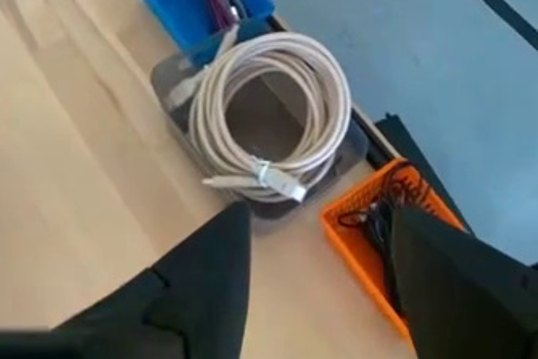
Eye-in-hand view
lateral/vertical alignment correction for the orange basket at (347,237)
1: left 59 millimetres, up 228 millimetres 2: right 59 millimetres, up 228 millimetres 3: left 59 millimetres, down 228 millimetres 4: right 59 millimetres, down 228 millimetres
Answer:
4
How much reach is still needed along the approach axis to get level with the orange basket?
1: 1430 millimetres 2: 723 millimetres 3: 365 millimetres
Answer:
3
